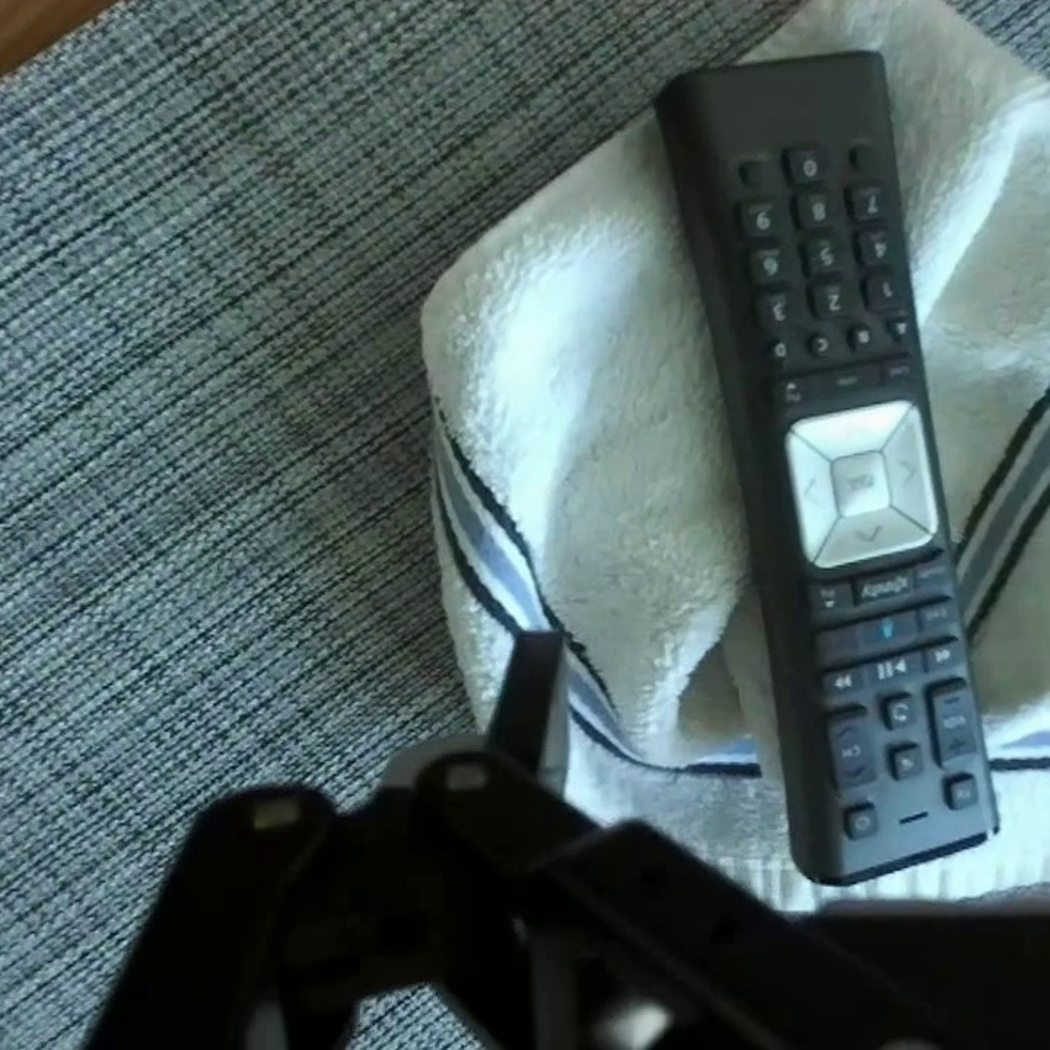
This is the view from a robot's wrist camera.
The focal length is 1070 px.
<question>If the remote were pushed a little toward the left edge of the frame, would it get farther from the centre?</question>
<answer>No</answer>
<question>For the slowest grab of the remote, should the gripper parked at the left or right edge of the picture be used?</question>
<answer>Left</answer>
